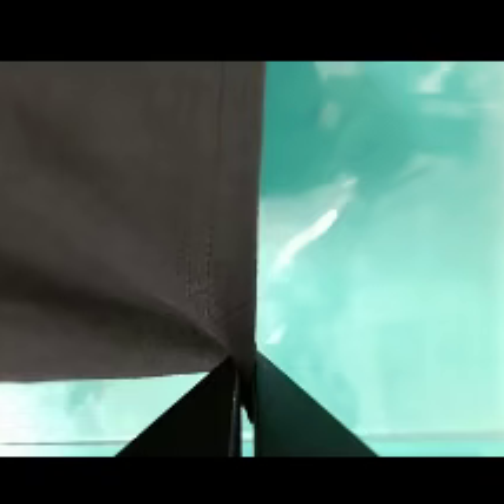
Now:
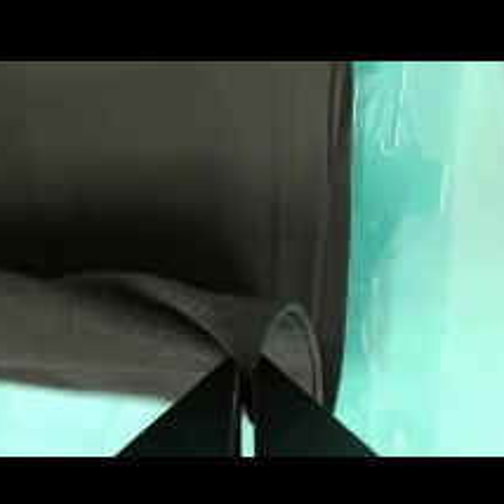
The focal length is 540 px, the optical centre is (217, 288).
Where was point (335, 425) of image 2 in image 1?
on the gripper
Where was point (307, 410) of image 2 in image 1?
on the gripper
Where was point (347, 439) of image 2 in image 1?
on the gripper
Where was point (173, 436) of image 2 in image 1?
on the gripper
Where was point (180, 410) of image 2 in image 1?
on the gripper
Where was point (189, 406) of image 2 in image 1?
on the gripper
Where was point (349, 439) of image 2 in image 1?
on the gripper
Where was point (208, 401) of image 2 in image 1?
on the gripper
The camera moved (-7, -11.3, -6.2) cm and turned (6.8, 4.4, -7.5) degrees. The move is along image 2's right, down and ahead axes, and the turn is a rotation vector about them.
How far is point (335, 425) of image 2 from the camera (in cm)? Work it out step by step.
Match in image 1: it moves with the camera, so can't triangulate
Depth ≈ 11.6 cm
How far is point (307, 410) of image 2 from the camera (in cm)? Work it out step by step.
Match in image 1: it moves with the camera, so can't triangulate
Depth ≈ 12.3 cm
